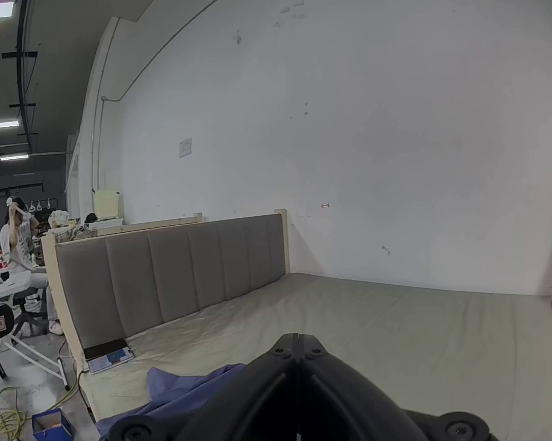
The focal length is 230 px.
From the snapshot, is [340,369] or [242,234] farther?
[242,234]

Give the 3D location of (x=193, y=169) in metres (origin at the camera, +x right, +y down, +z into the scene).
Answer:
(-0.733, -0.458, 1.987)

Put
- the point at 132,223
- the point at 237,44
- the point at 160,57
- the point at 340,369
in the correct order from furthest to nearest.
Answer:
the point at 132,223 > the point at 160,57 > the point at 237,44 > the point at 340,369

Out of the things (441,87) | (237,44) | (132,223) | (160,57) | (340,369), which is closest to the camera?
(340,369)

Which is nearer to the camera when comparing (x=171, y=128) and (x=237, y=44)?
(x=237, y=44)

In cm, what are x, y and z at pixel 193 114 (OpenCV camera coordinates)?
(-76.8, -97.5, 196.4)

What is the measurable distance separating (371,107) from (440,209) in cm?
60.9

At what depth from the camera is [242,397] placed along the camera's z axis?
0.059 metres

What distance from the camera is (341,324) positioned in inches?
27.91

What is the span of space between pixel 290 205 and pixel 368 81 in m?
0.838

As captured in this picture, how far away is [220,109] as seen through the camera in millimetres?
1732

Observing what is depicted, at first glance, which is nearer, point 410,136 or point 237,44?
point 410,136

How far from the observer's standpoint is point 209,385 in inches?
16.59

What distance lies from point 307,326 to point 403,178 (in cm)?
79.7

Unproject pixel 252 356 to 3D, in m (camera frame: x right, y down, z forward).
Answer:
(-0.070, 0.366, 0.567)

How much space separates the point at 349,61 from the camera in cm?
107.8

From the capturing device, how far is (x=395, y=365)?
1.488ft

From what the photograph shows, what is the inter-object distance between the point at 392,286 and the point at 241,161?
4.106ft

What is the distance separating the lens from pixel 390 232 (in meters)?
1.052

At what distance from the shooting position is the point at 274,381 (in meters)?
0.070

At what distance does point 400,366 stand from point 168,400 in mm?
545

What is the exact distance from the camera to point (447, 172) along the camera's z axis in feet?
2.815

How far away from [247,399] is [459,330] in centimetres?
79.9
